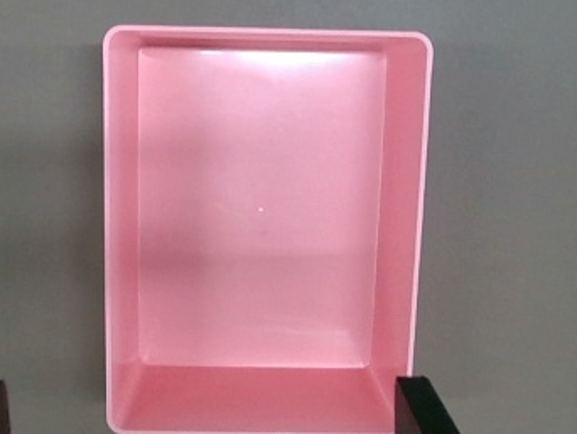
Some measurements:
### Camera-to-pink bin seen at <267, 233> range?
Roughly 60.2 centimeters.

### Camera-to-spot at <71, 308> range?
Roughly 60.6 centimeters.

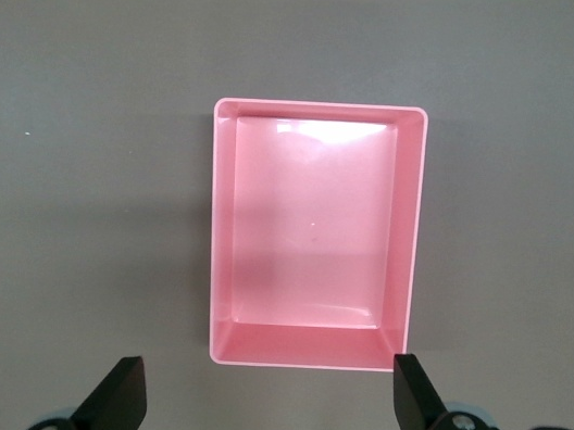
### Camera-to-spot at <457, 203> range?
Roughly 58.0 centimeters.

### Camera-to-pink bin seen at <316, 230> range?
Roughly 59.2 centimeters.

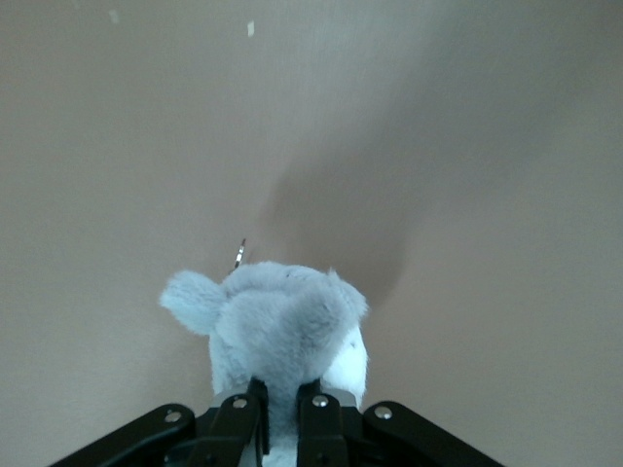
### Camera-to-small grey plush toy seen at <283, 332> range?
Roughly 13.2 centimeters.

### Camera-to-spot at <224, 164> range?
Roughly 25.3 centimeters.

